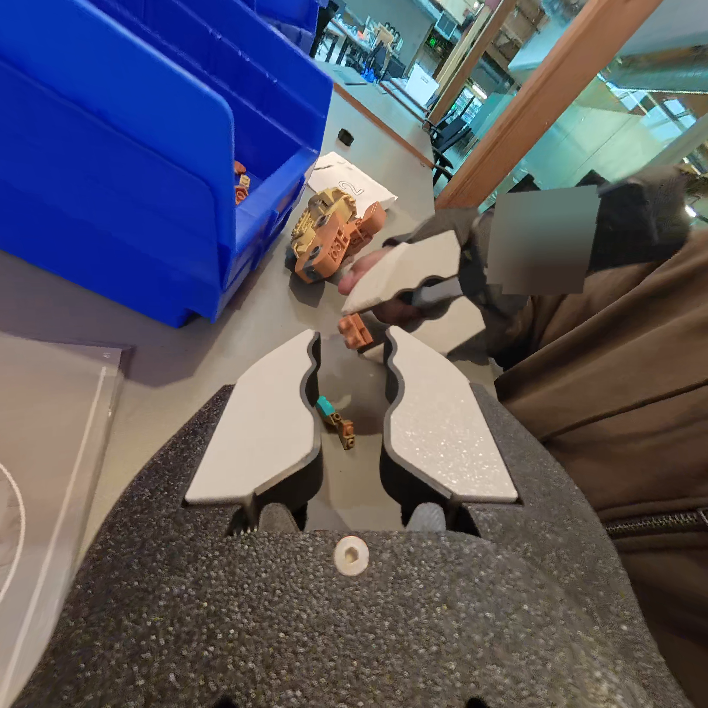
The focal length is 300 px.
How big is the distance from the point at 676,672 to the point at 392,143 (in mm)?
1670

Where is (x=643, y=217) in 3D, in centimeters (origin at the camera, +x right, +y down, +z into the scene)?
(14.0, -6.6, 14.4)

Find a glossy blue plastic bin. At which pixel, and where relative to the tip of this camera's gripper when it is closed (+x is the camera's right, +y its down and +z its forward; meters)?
(160, 199), offset (-0.075, -0.051, -0.028)

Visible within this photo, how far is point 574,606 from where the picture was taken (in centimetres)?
4.4

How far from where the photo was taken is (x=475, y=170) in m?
1.45

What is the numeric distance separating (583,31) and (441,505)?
71.96 inches

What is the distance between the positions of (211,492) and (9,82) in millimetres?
144

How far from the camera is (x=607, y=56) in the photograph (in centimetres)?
114.8

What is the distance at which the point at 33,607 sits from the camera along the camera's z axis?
0.306 ft

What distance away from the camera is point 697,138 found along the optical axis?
6.686ft

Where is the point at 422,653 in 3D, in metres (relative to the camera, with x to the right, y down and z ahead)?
(0.009, 0.040, 0.040)

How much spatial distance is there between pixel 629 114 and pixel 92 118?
4770 mm

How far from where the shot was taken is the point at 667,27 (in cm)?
275.5

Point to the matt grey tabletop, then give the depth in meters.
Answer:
[237, 337], 0.203 meters

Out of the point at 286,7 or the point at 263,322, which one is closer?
the point at 263,322

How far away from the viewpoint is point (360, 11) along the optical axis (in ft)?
15.54

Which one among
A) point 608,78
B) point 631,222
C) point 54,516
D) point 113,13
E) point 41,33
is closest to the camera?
point 41,33

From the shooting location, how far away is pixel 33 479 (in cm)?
11.2

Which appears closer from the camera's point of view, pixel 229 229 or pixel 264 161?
pixel 229 229
